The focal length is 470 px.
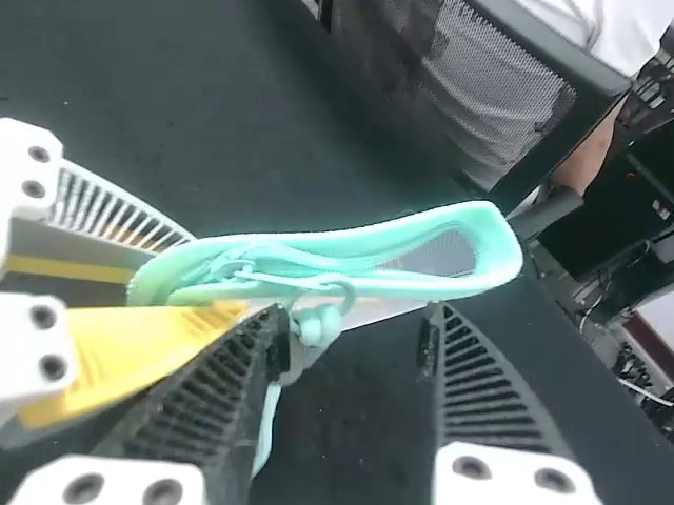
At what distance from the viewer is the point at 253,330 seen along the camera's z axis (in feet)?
0.377

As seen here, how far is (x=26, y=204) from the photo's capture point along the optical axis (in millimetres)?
117

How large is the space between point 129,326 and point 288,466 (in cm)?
19.8

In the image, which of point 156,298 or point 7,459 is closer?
point 156,298

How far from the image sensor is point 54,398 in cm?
10.0

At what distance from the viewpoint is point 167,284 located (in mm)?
149

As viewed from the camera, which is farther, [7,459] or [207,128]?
[207,128]

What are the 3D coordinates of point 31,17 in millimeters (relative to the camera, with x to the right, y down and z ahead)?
(-267, -199, 398)

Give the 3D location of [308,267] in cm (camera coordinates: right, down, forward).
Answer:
(-1.2, 0.4, 14.4)

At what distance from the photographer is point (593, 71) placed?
38.1cm

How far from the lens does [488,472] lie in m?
0.073

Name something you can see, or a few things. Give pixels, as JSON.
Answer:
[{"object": "teal pull ring", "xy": [321, 317]}, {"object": "pouch", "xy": [421, 247]}]

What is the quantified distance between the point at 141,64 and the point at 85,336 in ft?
1.216

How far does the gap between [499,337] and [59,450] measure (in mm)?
313

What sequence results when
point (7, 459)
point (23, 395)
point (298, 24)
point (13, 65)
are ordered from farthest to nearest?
1. point (298, 24)
2. point (13, 65)
3. point (7, 459)
4. point (23, 395)

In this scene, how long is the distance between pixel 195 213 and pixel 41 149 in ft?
0.753

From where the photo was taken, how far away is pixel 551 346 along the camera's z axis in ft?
1.330

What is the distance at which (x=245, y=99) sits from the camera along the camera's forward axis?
0.434m
